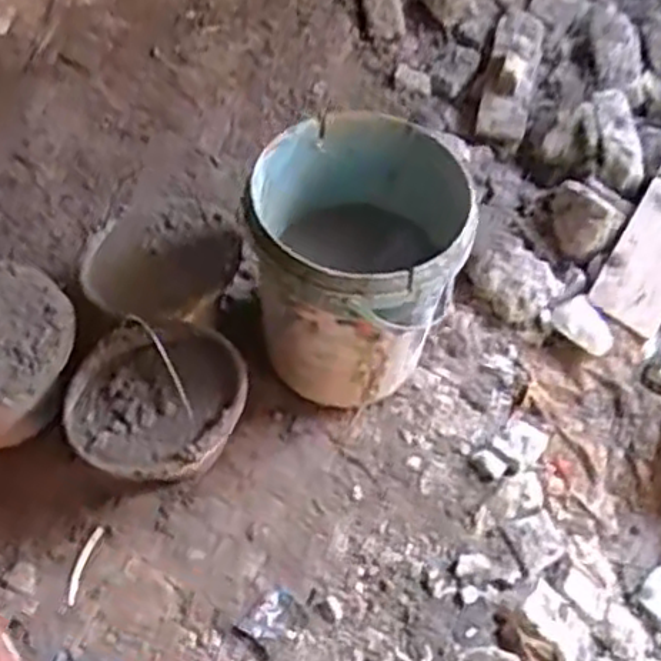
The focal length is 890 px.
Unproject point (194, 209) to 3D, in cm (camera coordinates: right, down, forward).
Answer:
(-21.0, -18.7, 137.7)

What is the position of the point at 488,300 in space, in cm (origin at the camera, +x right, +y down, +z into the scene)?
(26.3, -4.9, 147.9)

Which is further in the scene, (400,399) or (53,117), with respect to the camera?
(53,117)

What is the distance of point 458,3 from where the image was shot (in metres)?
1.87

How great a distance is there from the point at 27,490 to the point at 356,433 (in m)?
0.51

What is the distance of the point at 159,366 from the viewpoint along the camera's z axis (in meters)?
1.26

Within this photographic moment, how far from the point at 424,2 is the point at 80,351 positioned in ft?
3.58

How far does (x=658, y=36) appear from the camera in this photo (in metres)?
1.70

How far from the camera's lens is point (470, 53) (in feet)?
5.63

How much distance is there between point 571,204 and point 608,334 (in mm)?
240

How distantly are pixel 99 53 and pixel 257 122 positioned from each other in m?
0.40

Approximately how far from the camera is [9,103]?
1746mm

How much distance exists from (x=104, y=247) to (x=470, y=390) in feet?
2.05

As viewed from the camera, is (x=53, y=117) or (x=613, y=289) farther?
(x=53, y=117)

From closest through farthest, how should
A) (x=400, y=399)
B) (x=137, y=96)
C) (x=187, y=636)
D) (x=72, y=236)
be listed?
1. (x=187, y=636)
2. (x=400, y=399)
3. (x=72, y=236)
4. (x=137, y=96)

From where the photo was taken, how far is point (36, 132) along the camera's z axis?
1.71 metres

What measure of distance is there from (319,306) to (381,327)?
0.09 metres

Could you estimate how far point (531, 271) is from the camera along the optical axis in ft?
4.87

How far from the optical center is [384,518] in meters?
1.33

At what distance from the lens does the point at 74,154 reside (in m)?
1.67

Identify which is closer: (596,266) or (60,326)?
(60,326)

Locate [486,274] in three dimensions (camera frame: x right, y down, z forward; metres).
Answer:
(0.255, -0.091, 1.461)

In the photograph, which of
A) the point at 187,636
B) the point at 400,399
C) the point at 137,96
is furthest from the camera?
the point at 137,96
